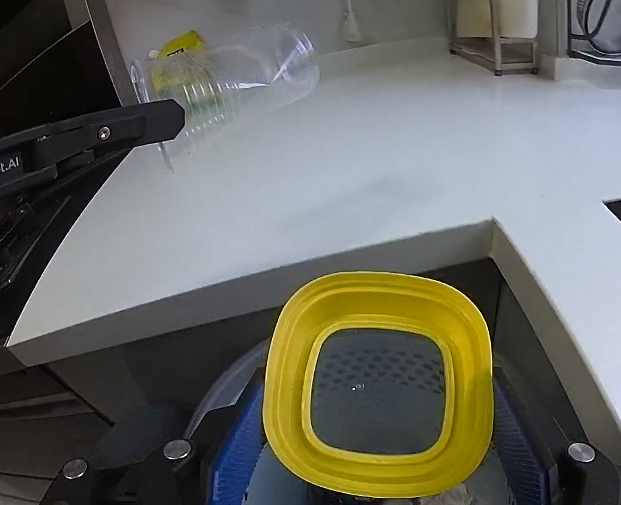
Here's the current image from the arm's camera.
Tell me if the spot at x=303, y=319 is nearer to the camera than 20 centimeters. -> yes
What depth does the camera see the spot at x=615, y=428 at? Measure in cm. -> 11.2 centimeters
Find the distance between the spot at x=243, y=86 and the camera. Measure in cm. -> 17.4 centimeters
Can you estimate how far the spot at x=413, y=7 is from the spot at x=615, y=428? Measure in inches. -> 30.7 inches
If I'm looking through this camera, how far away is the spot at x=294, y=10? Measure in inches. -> 25.0 inches
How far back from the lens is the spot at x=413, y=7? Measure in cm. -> 62.4 centimeters
